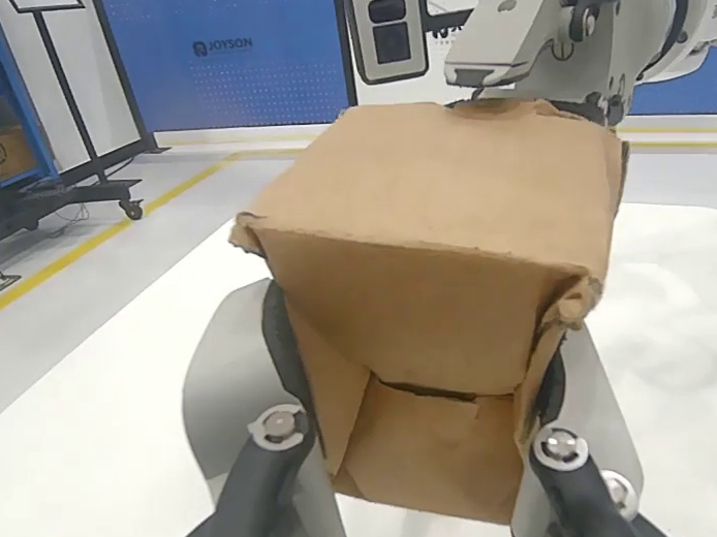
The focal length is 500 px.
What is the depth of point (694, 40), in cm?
24.2
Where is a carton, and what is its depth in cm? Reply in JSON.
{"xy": [440, 229], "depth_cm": 10.1}
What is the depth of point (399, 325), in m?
0.119
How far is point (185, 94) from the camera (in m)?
3.094
